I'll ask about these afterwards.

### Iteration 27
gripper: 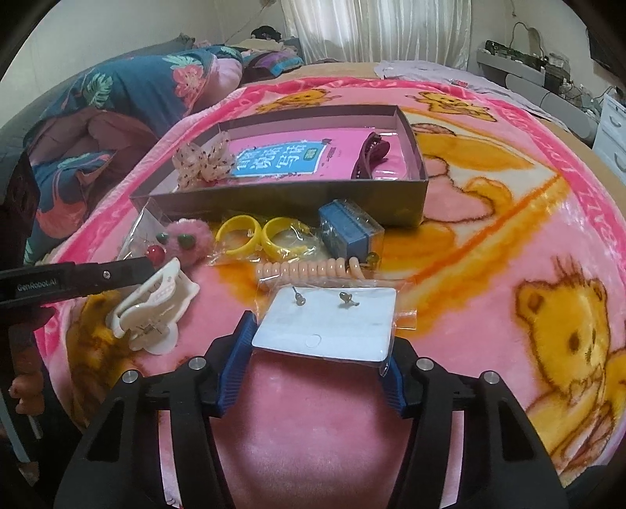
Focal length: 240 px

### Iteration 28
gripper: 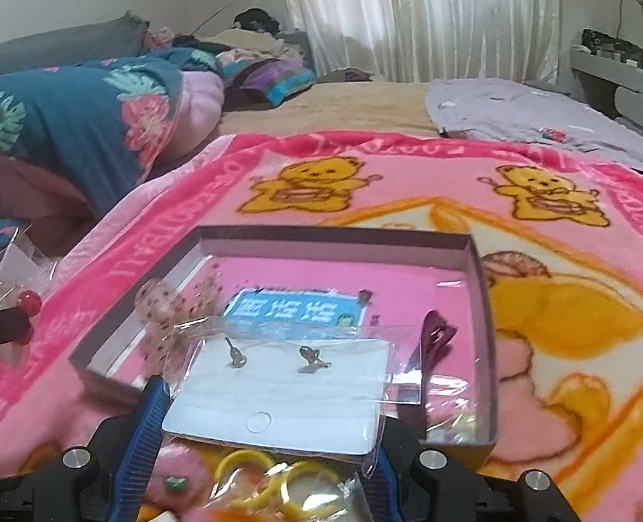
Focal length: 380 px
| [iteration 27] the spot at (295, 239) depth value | 17.2 cm |
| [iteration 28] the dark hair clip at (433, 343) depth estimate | 24.8 cm |
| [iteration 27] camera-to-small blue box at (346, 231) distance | 13.6 cm |
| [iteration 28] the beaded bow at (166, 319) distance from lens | 29.0 cm |
